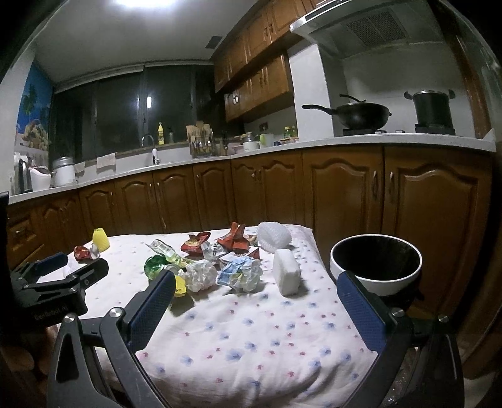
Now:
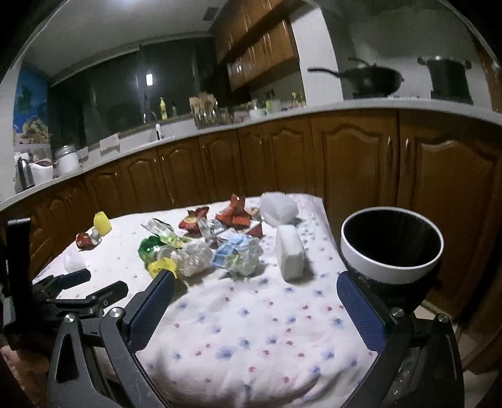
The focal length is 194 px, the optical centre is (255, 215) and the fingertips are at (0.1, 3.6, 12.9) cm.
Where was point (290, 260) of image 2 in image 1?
[288, 277]
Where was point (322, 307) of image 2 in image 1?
[316, 315]
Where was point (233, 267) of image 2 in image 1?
[238, 284]
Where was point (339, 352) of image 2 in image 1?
[334, 349]
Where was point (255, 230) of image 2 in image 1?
[253, 254]
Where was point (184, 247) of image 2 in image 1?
[190, 265]
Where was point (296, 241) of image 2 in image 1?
[292, 262]
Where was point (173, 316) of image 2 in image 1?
[182, 326]
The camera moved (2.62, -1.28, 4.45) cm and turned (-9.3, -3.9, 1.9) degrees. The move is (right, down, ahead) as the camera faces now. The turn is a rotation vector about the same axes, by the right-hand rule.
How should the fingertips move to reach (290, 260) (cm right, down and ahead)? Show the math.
Match in image 1: (288, 277)
Lens distortion: too large to triangulate
Depth by eye ≈ 24.5 cm
Right of the camera ≈ 4.7 cm
Down from the camera ≈ 5.9 cm
From the fingertips = (right, down, depth) - fingertips = (4.7, 5.9, 24.5) - (0.1, 3.6, 12.9) = (4.6, 2.3, 11.6) cm
Would closing now pinch that exact spot? no
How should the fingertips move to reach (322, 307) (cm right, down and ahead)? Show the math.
Match in image 1: (316, 315)
Lens distortion: too large to triangulate
Depth by eye ≈ 20.5 cm
Right of the camera ≈ 8.1 cm
Down from the camera ≈ 11.1 cm
From the fingertips = (right, down, depth) - fingertips = (8.1, 11.1, 20.5) - (0.1, 3.6, 12.9) = (8.0, 7.5, 7.6) cm
Would closing now pinch that exact spot? no
